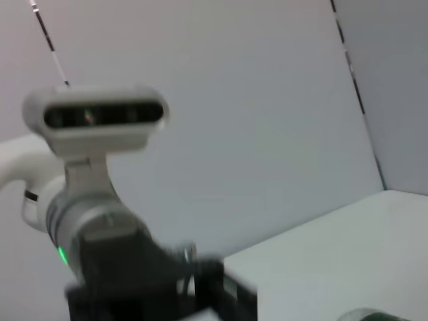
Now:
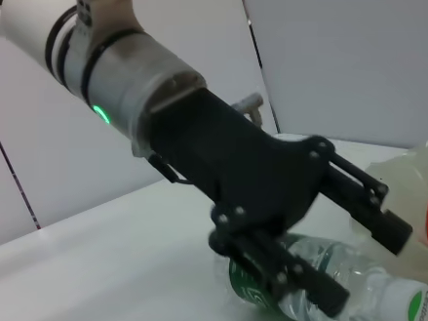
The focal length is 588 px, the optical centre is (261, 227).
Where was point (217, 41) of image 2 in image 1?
[323, 102]
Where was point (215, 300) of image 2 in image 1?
out of view
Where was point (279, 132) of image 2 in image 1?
[385, 188]
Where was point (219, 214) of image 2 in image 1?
moved
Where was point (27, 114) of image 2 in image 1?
[145, 179]
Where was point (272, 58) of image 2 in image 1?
[378, 115]
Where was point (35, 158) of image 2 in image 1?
[151, 220]
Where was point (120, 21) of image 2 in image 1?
moved
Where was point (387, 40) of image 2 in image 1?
out of view
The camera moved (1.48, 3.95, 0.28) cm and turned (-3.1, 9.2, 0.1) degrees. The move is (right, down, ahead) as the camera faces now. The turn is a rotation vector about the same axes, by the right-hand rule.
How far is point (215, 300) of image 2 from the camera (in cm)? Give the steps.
Match in image 1: out of view, so can't triangulate
Estimated depth ≈ 48.7 cm
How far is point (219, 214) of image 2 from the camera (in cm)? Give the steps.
Match in image 1: it moved, so can't triangulate
Estimated depth ≈ 31.3 cm
